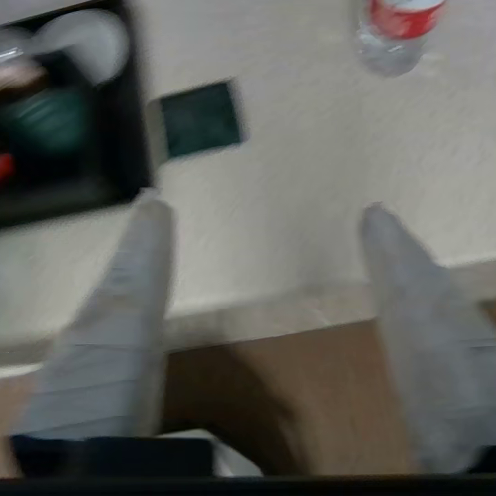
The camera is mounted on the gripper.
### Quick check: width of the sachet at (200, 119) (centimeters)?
7.7 cm

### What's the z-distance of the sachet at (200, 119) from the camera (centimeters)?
44.1 cm

